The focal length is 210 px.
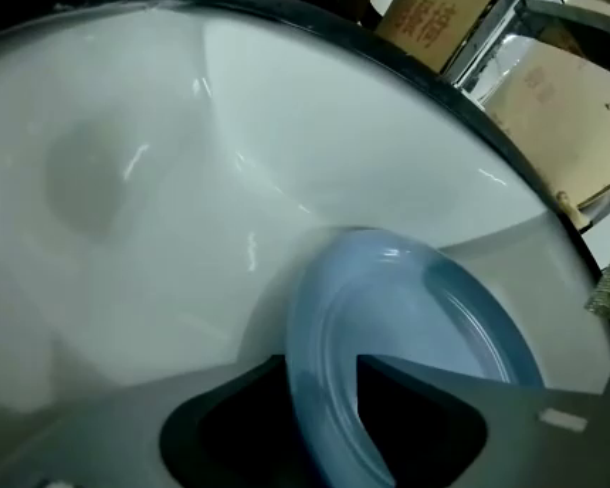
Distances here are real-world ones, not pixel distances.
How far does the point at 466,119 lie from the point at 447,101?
23 millimetres

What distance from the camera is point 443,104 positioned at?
0.121m

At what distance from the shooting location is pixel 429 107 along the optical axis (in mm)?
127

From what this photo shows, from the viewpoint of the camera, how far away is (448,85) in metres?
0.111

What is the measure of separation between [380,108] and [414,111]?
26 millimetres

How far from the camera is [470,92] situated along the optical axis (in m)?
0.141

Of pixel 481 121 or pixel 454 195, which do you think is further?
pixel 454 195

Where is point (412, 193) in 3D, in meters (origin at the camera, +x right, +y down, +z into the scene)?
(0.096, -0.046, 0.178)

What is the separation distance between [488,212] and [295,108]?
0.723ft

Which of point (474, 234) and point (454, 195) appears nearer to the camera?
point (454, 195)

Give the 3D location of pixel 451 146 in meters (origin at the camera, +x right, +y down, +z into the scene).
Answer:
(0.119, -0.082, 0.147)

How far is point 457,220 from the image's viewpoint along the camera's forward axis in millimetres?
197

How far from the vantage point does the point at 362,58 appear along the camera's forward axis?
0.356ft

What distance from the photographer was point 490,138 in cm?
13.2

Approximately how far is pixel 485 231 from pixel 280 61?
26.5cm

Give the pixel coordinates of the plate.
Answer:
(427, 322)

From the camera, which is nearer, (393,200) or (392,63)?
(392,63)

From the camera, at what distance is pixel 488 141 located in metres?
0.136
